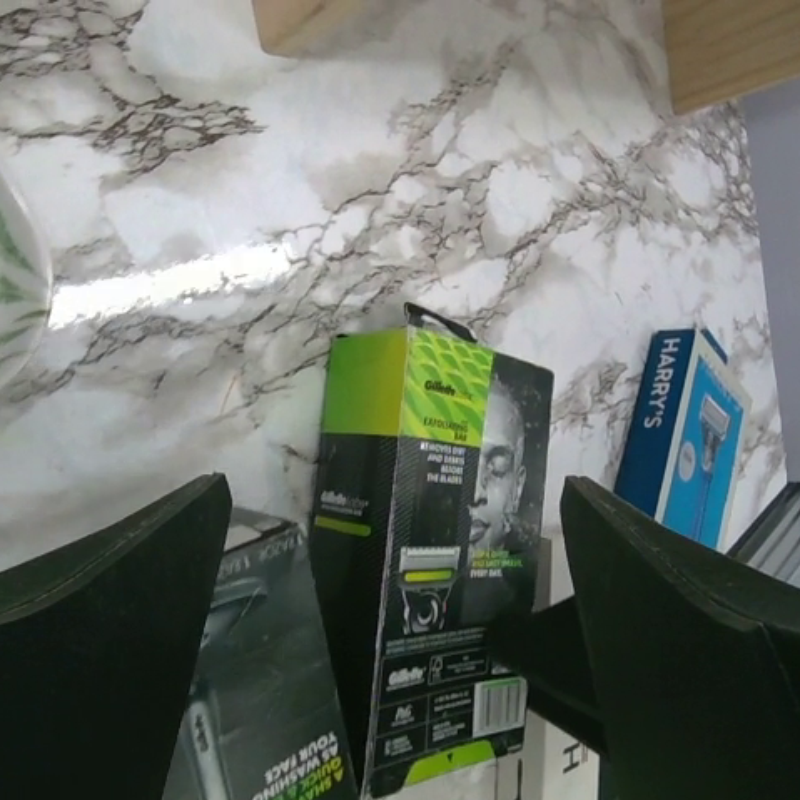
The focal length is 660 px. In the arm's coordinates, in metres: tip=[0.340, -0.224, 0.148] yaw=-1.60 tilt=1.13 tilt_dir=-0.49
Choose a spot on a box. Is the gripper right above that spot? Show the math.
Box: pixel (438, 421)
Going straight down, the gripper lands at: (166, 477)
Gap right in the image ≈ 0.088 m
Gap up in the image ≈ 0.022 m
Image right, in the arm's axes = (cos(yaw), sin(yaw)) = (cos(-1.60), sin(-1.60)) = (-0.029, -1.000)
Image up, in the arm's axes = (-sin(yaw), cos(yaw)) = (1.000, -0.029)
Move = gap right × image right + gap up × image up = 0.088 × (-0.029, -1.000) + 0.022 × (1.000, -0.029) = (0.019, -0.089) m
Target = tip + move = (0.340, -0.224) + (0.019, -0.089) = (0.359, -0.313) m
Length of the move = √(0.019² + (-0.089)²) = 0.091 m
Lined up (within 0.02 m)? 0.091 ≥ 0.02, so no
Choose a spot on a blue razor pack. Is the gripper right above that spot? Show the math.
Blue razor pack: pixel (690, 416)
Going straight down, the gripper lands at: (166, 477)
Gap right in the image ≈ 0.360 m
Gap up in the image ≈ 0.037 m
Image right, in the arm's axes = (cos(yaw), sin(yaw)) = (cos(-1.60), sin(-1.60)) = (-0.029, -1.000)
Image up, in the arm's axes = (-sin(yaw), cos(yaw)) = (1.000, -0.029)
Move = gap right × image right + gap up × image up = 0.360 × (-0.029, -1.000) + 0.037 × (1.000, -0.029) = (0.027, -0.361) m
Target = tip + move = (0.340, -0.224) + (0.027, -0.361) = (0.367, -0.585) m
Length of the move = √(0.027² + (-0.361)²) = 0.362 m
Lined up (within 0.02 m)? 0.362 ≥ 0.02, so no
